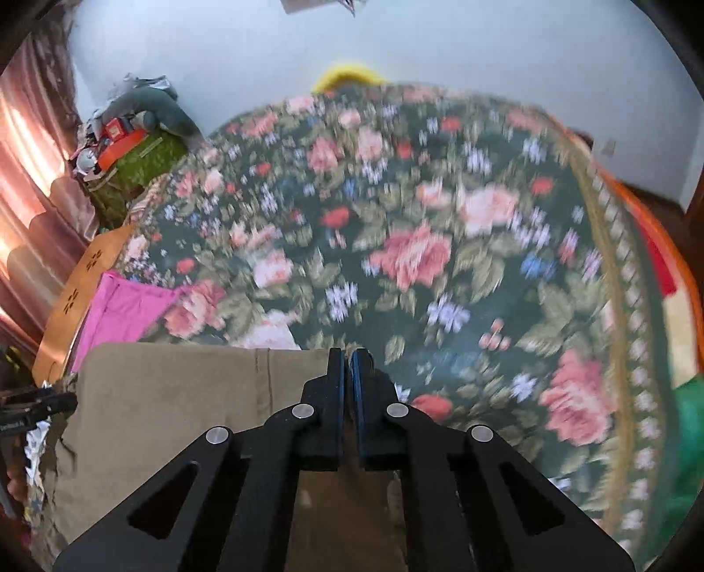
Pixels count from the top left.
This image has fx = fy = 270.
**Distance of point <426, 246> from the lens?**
20.2 cm

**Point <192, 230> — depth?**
36.6 cm

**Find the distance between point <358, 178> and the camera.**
28.5 cm

